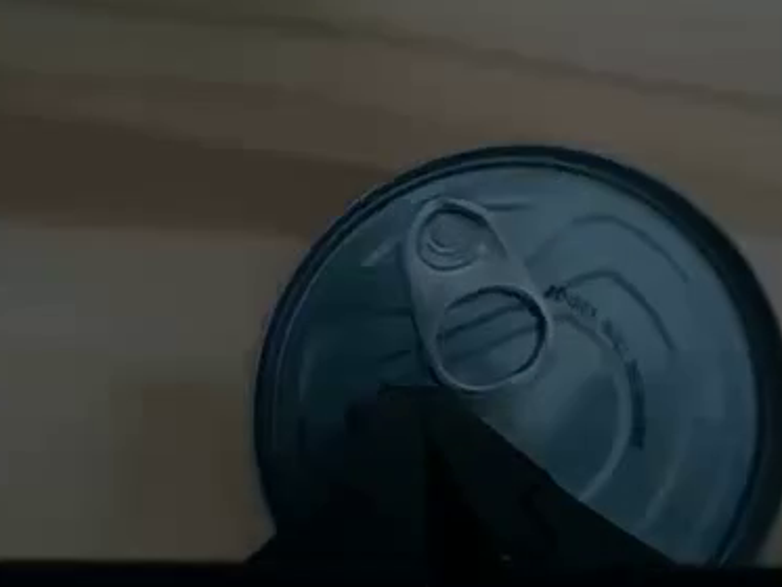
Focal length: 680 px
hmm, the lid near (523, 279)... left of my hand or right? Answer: Right
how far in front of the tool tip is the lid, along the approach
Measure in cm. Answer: Roughly 3.0 cm
